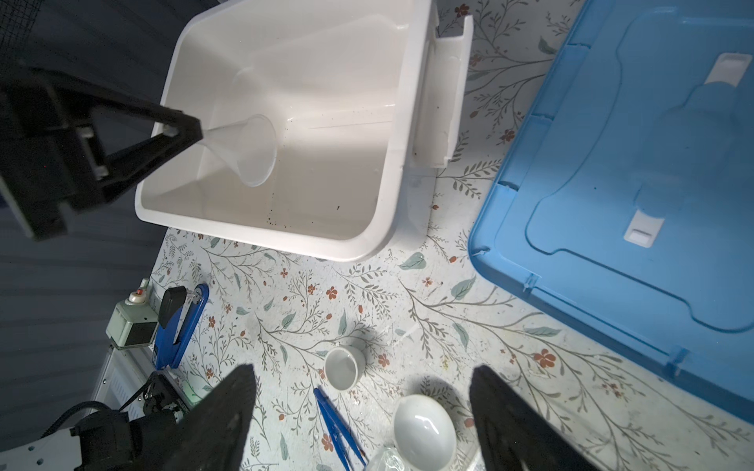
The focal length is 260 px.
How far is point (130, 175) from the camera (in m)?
0.171
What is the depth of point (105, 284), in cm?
56.8
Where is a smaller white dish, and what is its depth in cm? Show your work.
Pixel: (422, 424)
Endpoints: (393, 432), (454, 432)
Span in the image = 454 - 393 = 61 px
Actual span ≈ 6.3 cm
Depth = focal length × actual span / span in the image = 260 × 6.3 / 61 = 26.9 cm
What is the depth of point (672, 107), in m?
0.230
